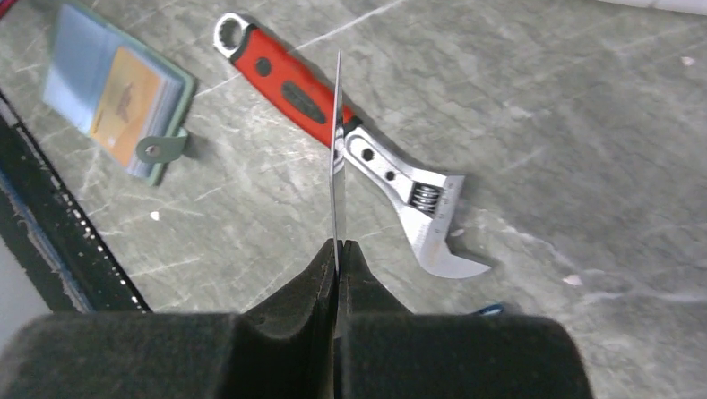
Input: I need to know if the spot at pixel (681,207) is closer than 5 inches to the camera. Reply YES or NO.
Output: NO.
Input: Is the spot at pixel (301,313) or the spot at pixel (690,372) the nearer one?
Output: That would be the spot at pixel (301,313).
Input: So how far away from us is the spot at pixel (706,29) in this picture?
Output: It's about 7.8 inches away.
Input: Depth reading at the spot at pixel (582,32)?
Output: It's about 8.5 inches away.
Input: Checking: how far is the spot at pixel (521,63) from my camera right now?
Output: Close to 9.0 inches.
